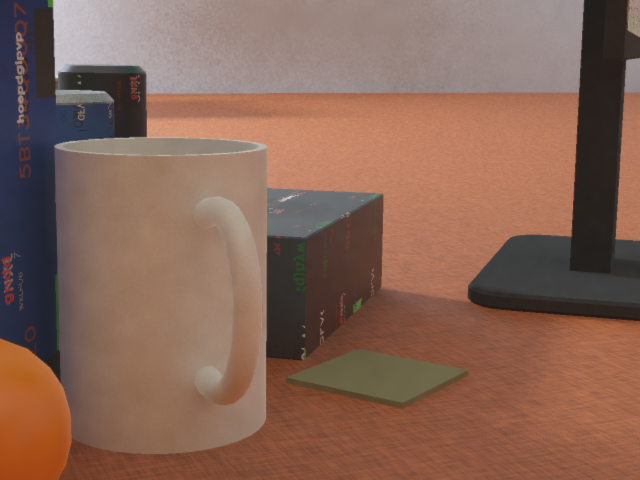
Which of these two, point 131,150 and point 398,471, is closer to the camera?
point 398,471

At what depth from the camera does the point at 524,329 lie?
590 millimetres

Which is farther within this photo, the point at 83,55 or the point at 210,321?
the point at 83,55

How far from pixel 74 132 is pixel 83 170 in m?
0.160

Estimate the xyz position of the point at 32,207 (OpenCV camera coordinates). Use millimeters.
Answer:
(-109, -12, 419)

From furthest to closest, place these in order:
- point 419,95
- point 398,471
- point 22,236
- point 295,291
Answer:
point 419,95 → point 295,291 → point 22,236 → point 398,471

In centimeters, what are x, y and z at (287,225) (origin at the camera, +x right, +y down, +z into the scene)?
(-1.6, -0.7, 54.9)

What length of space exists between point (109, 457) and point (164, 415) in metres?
0.025

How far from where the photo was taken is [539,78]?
404.6cm

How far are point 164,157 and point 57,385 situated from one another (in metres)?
0.090

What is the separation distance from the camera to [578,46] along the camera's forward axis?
160.93 inches

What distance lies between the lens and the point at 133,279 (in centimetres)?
39.1

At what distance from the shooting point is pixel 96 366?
1.317 feet

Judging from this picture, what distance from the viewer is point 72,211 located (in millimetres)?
399

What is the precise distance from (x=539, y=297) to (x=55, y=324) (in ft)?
0.966

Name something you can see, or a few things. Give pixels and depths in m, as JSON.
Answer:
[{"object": "tile", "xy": [378, 378], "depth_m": 0.489}]

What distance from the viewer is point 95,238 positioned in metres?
0.393

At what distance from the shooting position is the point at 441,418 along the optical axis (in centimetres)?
44.5
